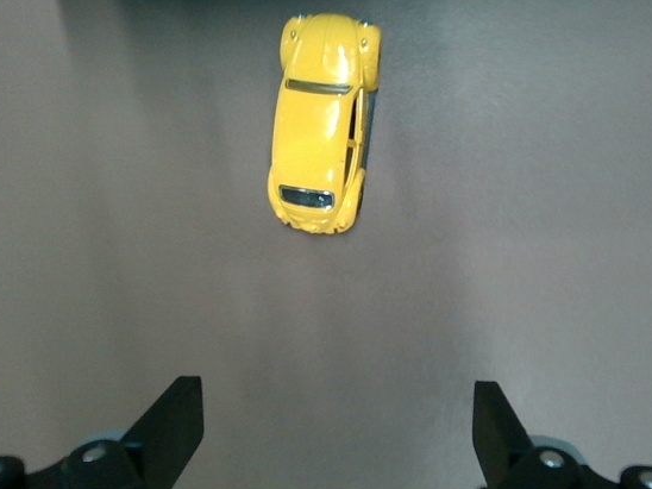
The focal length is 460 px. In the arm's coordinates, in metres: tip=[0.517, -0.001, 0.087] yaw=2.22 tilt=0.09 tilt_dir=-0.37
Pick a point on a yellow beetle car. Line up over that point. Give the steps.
Yellow beetle car: pixel (328, 51)
Spot straight below the gripper: (361, 322)
Gap right in the image: about -0.010 m
Gap up in the image: about 0.138 m
Image right, in the arm's axes = (cos(yaw), sin(yaw)) = (cos(2.22), sin(2.22)) = (-0.605, 0.797)
Image up, in the arm's axes = (-sin(yaw), cos(yaw)) = (-0.797, -0.605)
Move = gap right * image right + gap up * image up = -0.010 * (-0.605, 0.797) + 0.138 * (-0.797, -0.605) = (-0.104, -0.091) m
Target = tip + move = (0.517, -0.001) + (-0.104, -0.091) = (0.413, -0.092) m
Length of the move = sqrt((-0.104)^2 + (-0.091)^2) = 0.138 m
Lined up to begin with (within 0.02 m)? 0.138 >= 0.02, so no
